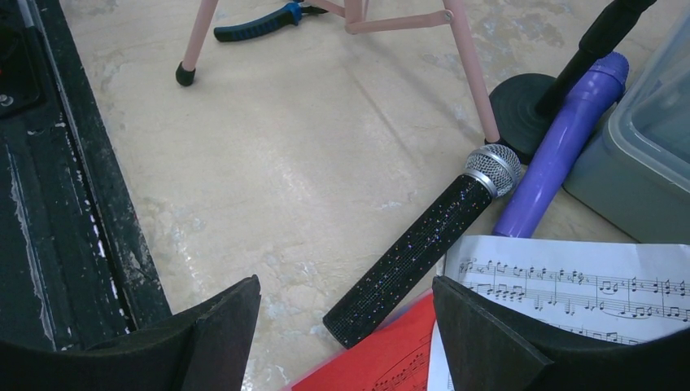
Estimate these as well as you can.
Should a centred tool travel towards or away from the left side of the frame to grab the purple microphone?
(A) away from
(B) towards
A
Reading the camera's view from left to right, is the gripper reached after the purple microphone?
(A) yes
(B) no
B
